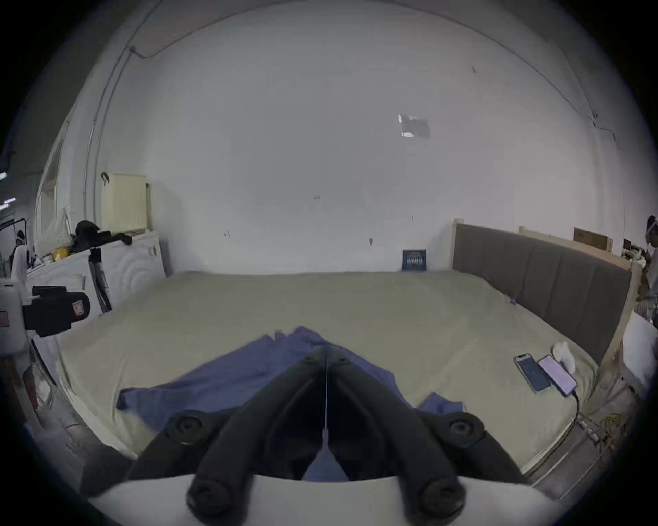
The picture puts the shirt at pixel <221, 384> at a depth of 35 cm.
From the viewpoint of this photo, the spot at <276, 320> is 64 cm away.
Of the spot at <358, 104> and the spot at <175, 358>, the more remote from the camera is the spot at <358, 104>.
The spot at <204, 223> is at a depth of 121 cm.
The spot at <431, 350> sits 46 cm from the camera.
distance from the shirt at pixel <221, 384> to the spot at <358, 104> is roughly 154 cm
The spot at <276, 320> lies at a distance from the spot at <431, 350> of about 50 cm.
